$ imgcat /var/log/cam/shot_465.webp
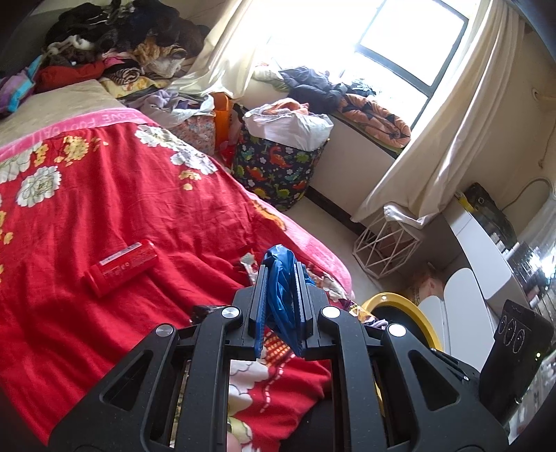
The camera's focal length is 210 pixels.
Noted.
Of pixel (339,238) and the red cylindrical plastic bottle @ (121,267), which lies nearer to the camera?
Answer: The red cylindrical plastic bottle @ (121,267).
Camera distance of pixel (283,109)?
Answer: About 106.7 centimetres.
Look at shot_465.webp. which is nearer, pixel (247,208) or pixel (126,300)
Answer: Pixel (126,300).
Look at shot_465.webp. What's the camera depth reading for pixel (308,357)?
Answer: About 6.8 centimetres.
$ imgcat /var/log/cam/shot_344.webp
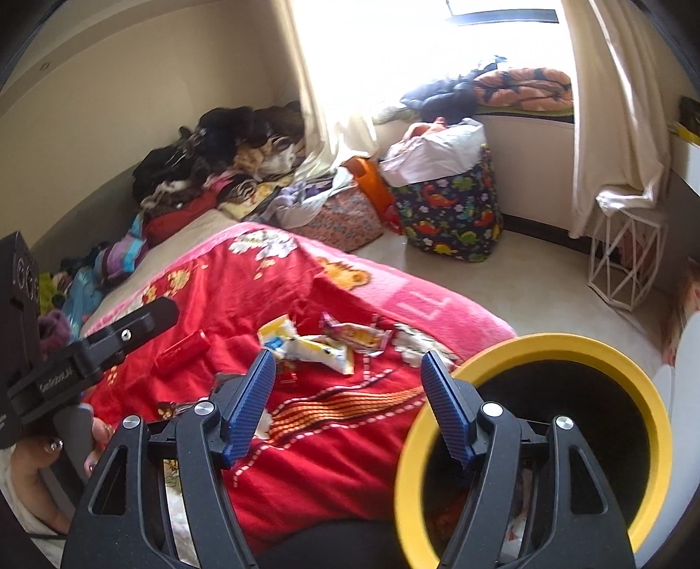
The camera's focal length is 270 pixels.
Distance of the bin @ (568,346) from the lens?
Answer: About 20.0 centimetres.
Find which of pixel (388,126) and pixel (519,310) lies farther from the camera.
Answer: Pixel (388,126).
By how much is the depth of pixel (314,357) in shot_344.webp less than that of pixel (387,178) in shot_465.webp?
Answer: 89.0 centimetres.
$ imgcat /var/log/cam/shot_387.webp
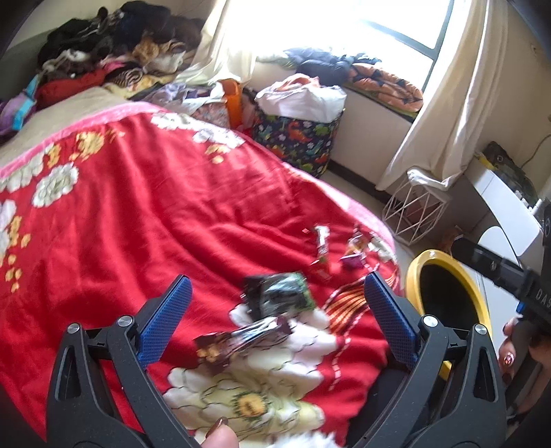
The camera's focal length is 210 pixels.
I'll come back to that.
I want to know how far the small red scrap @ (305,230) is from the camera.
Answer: About 29.6 centimetres.
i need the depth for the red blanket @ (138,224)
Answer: About 19.8 centimetres.
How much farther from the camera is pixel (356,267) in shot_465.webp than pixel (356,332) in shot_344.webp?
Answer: 98.8 centimetres.
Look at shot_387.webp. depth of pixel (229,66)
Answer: About 130.0 centimetres.
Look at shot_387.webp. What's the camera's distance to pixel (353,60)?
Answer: About 112.6 centimetres.
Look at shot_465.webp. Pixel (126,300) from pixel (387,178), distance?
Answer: About 134.4 centimetres.
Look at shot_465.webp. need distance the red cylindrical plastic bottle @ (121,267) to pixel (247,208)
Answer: About 24.8 centimetres.
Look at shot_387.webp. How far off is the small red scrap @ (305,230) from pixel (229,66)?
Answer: About 161.1 centimetres.
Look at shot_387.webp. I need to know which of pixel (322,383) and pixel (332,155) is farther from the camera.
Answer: Pixel (332,155).
